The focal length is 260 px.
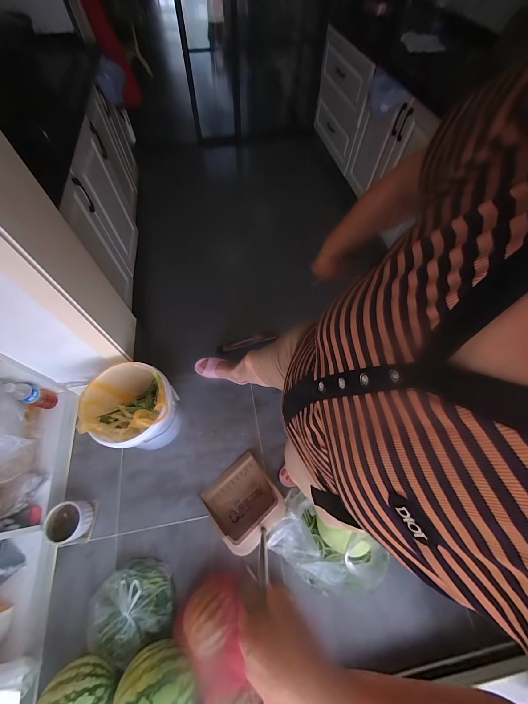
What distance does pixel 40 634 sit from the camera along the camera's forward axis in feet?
2.603

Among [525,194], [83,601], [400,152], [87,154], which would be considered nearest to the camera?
[525,194]

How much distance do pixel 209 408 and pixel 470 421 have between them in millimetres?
1129

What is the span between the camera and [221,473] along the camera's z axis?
1.066 m

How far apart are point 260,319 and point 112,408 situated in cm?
139.6

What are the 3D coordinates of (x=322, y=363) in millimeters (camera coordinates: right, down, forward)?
(63, 11, 289)

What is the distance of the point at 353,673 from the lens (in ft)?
0.830

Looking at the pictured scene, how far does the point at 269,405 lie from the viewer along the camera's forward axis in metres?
1.216

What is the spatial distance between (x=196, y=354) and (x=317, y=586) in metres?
1.251

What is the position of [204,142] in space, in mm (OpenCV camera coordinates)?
(-497, -1711, 2023)

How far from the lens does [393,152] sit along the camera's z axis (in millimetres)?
1209

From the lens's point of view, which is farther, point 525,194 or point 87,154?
point 87,154

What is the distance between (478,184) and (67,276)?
103.3cm

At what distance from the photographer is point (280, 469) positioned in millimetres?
1079

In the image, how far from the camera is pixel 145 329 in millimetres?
1480

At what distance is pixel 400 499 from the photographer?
0.205 meters

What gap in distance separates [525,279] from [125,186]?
179.5cm

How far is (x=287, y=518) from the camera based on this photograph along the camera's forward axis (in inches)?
31.65

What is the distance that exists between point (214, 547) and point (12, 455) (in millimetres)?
742

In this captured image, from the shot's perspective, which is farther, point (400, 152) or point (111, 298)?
point (400, 152)

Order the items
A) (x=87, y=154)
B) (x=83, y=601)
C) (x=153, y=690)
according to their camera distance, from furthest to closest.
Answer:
(x=87, y=154) → (x=83, y=601) → (x=153, y=690)

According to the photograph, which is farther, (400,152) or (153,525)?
(400,152)

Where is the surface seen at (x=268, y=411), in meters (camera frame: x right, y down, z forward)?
(0.013, 0.265, 1.202)
